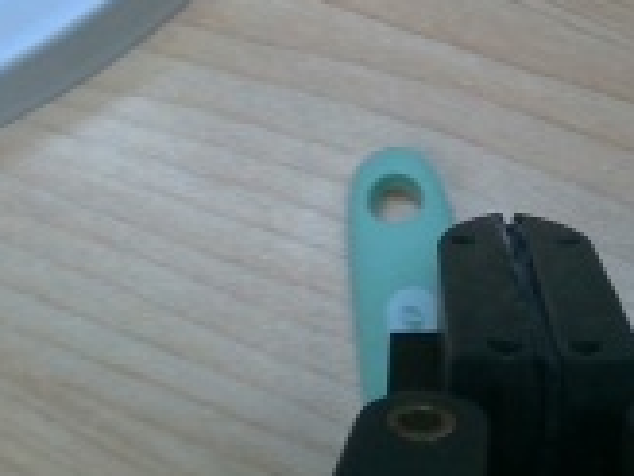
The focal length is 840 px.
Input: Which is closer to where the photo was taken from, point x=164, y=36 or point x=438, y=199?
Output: point x=438, y=199
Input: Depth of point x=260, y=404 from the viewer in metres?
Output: 0.123
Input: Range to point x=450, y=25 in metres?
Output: 0.135
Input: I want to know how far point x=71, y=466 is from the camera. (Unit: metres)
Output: 0.126
